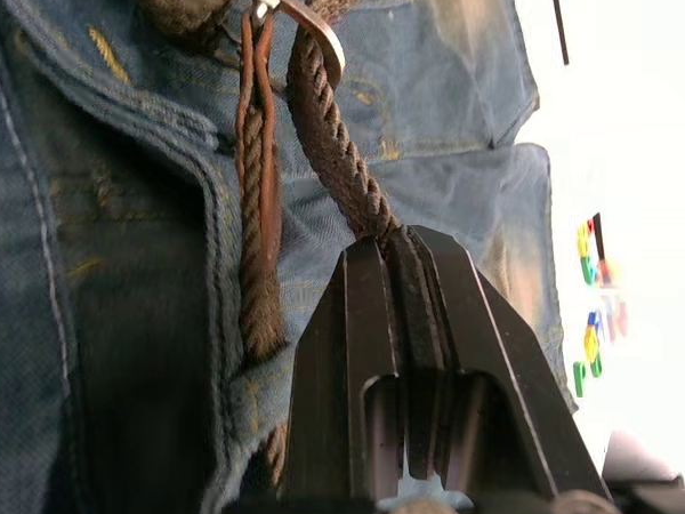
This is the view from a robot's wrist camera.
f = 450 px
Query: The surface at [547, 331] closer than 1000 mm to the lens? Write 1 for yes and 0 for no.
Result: 1
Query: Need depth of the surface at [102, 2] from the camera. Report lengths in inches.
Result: Around 4.7 in
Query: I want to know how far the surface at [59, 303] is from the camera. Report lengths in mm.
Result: Around 111 mm
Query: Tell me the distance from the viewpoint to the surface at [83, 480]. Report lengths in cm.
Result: Around 10.9 cm
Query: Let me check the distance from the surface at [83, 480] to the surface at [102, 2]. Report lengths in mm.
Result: Around 123 mm
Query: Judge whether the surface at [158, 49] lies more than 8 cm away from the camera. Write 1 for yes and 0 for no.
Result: 1
